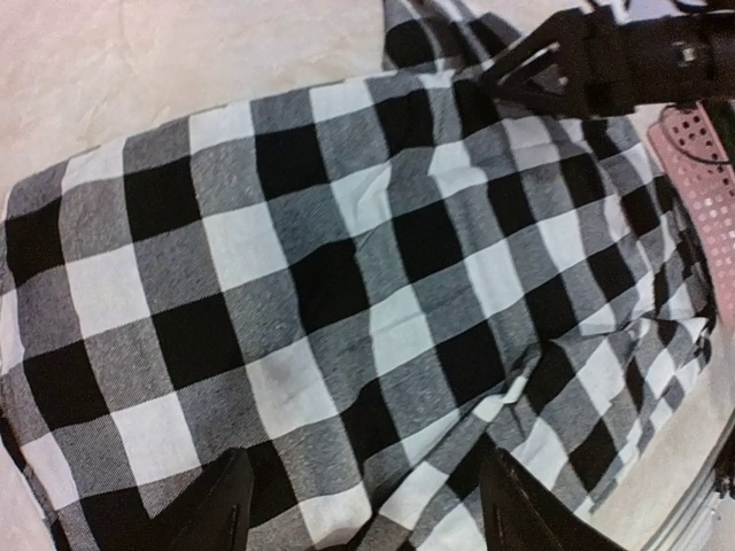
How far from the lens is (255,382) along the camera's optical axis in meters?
0.181

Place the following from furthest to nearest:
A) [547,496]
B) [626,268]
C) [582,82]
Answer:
[626,268], [582,82], [547,496]

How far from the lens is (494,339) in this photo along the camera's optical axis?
0.231m

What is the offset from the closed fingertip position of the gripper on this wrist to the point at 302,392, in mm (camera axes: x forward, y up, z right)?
(91, -7, -31)

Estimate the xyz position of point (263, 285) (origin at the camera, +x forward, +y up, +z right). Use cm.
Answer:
(19.5, -0.8, -5.2)

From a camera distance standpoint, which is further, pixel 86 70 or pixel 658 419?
pixel 658 419

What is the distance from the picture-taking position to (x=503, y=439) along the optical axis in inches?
8.32

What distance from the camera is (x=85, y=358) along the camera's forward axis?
156mm

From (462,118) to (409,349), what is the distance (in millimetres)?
156

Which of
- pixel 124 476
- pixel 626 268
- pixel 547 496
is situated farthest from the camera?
pixel 626 268

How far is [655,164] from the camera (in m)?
0.316

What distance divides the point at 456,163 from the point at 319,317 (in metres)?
0.143

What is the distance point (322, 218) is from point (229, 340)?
0.082 meters

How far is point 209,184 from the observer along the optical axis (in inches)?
7.71

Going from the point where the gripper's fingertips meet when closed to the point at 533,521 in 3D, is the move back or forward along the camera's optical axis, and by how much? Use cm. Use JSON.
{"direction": "back", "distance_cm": 3.3}

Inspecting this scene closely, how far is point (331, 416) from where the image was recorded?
0.181m

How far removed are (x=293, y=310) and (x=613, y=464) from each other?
9.74 inches

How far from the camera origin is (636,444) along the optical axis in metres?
0.246

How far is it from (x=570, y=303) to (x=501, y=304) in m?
0.061

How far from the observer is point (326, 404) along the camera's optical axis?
18.2 centimetres

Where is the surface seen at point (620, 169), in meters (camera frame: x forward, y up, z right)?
(0.296, 0.092, 0.234)

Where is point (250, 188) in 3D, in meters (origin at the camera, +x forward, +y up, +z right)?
(0.203, 0.044, -0.062)

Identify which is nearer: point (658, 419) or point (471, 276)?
point (471, 276)

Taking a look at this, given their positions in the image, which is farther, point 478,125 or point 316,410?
point 478,125

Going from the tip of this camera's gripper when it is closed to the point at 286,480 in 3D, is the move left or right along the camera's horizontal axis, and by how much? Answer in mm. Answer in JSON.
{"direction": "left", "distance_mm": 39}

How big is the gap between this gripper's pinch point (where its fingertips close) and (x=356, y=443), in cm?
10.0

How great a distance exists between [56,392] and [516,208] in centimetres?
30.1
